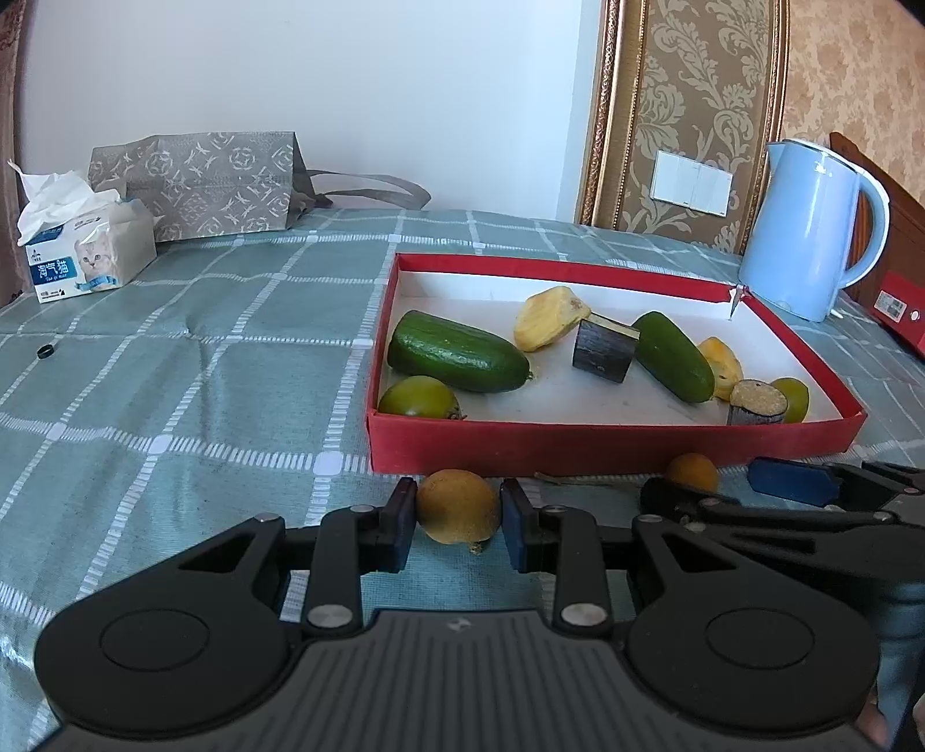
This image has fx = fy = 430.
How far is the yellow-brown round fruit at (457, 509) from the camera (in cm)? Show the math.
True size ~ 2.5 cm
Edge pixels: (457, 470), (457, 544)
Apparent size = 544 - 470 = 74 px
Distance = focal length * true size / apparent size = 430 * 2.5 / 74 = 14.5 cm
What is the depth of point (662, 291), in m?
0.338
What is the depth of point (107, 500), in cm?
14.3
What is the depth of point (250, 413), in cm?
20.3
